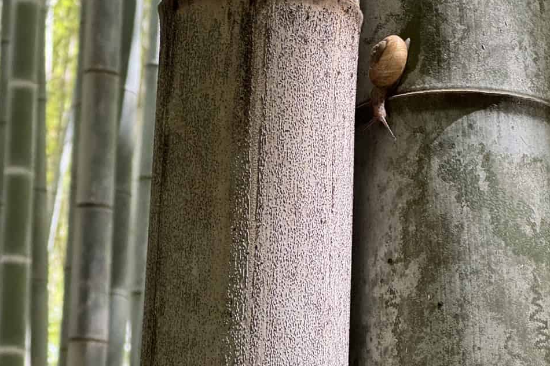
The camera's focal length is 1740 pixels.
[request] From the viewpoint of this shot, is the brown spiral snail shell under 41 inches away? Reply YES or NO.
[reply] YES
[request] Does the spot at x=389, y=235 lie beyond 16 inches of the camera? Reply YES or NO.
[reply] YES
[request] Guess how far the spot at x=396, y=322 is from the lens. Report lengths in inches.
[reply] 30.2 inches
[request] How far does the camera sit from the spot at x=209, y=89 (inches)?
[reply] 27.4 inches
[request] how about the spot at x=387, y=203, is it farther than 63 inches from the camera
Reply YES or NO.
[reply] NO
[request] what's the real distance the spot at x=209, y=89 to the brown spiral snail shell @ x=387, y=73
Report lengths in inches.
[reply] 4.9 inches
